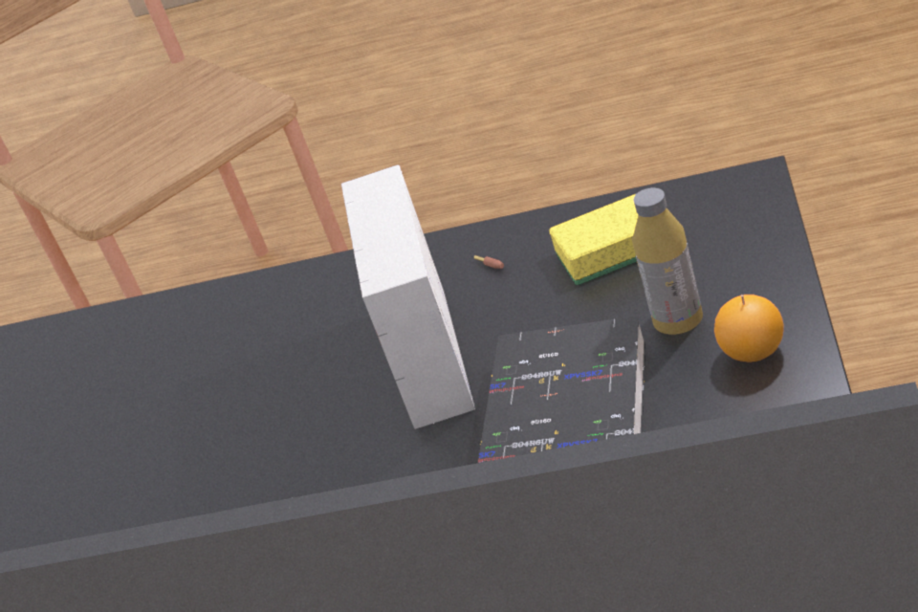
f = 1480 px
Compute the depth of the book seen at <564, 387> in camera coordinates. 141 cm
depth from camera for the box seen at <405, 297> 139 cm
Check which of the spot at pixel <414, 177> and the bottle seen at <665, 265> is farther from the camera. The spot at pixel <414, 177>
